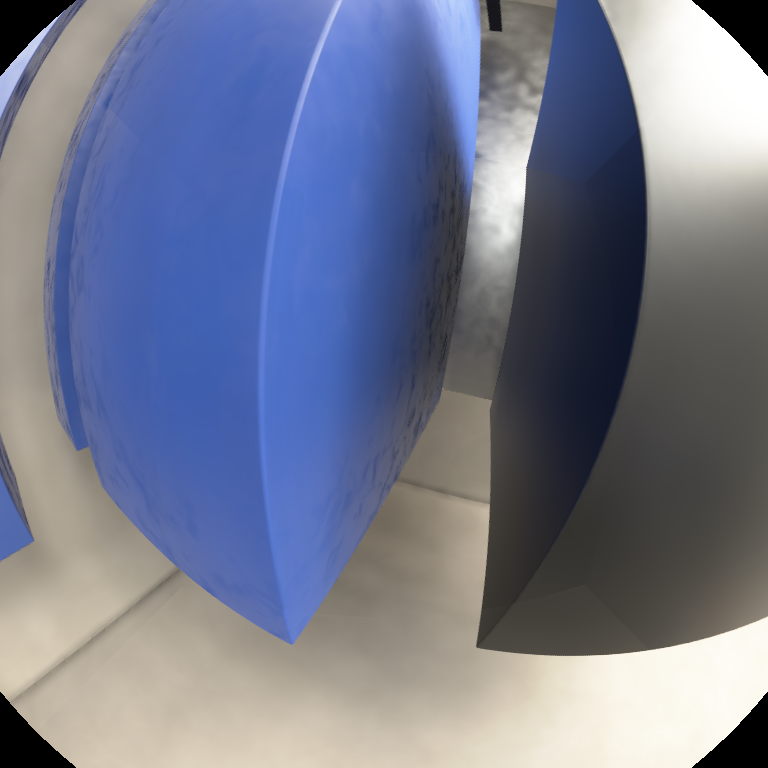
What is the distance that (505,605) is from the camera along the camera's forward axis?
148 mm

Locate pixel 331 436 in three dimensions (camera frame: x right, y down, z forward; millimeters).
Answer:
(-28, 28, 154)

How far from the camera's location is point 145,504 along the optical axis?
0.167 meters

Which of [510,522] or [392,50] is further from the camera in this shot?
[510,522]

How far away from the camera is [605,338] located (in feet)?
0.393

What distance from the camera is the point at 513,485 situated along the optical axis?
25.5cm

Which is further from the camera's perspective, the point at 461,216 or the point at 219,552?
the point at 461,216

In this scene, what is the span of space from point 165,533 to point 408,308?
277 millimetres

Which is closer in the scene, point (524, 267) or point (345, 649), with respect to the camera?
point (524, 267)

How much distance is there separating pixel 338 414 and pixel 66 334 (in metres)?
0.422

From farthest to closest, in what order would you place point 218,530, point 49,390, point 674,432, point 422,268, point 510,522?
point 49,390
point 422,268
point 510,522
point 218,530
point 674,432

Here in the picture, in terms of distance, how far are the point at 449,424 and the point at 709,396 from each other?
53.34 inches

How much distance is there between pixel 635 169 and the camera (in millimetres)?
75

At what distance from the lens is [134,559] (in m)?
0.567

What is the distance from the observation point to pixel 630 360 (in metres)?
0.093

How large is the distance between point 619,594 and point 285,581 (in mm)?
208

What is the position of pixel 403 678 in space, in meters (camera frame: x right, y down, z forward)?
(0.056, 0.846, 0.550)

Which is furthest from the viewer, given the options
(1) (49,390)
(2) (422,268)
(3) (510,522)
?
(1) (49,390)

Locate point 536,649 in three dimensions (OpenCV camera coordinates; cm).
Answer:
(11.9, 20.7, 14.2)

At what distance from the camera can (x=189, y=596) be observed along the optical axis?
0.661 m

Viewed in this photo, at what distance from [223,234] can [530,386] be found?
30.1 cm

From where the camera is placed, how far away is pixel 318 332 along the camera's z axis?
119 mm

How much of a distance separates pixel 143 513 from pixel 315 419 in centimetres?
20.2
